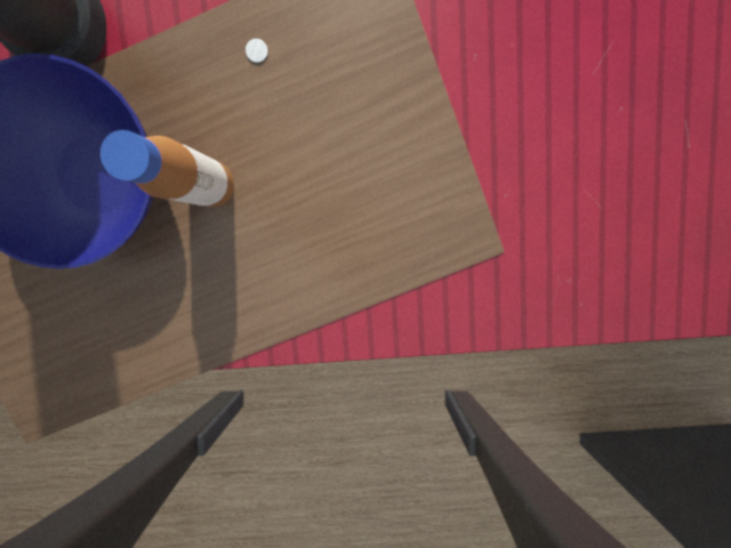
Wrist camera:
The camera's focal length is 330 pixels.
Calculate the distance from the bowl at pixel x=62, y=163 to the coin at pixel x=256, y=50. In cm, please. 21.3 centimetres
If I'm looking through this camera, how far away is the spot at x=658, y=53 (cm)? 30.6 centimetres
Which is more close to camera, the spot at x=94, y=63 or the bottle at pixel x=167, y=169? The bottle at pixel x=167, y=169
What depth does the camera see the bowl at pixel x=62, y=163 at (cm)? 31.3 centimetres
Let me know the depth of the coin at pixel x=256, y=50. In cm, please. 30.3 centimetres
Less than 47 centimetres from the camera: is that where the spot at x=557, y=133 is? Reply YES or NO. YES
